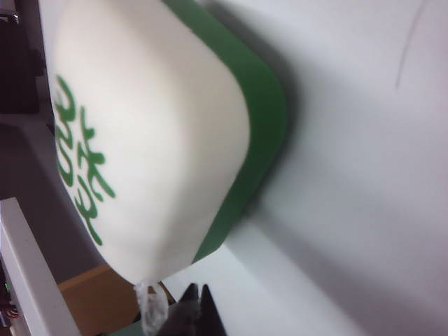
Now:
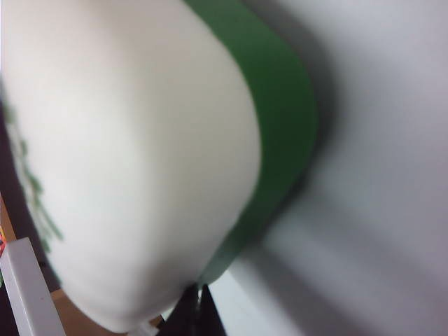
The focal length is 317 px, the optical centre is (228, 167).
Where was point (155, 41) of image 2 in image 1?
out of view
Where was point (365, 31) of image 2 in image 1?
out of view
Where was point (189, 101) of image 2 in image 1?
out of view
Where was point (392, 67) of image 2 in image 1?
out of view
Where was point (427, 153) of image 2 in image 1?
[249, 11]
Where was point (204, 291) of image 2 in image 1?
on the gripper
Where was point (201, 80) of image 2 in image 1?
out of view
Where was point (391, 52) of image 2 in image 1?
out of view
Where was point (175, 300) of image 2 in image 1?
on the gripper
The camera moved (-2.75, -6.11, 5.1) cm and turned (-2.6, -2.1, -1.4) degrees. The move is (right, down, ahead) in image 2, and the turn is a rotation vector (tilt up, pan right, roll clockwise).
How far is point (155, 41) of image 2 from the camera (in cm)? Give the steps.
In image 1: out of view, so can't triangulate
Depth ≈ 6.5 cm
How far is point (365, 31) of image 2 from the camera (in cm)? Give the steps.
In image 1: out of view, so can't triangulate
Depth ≈ 7.1 cm
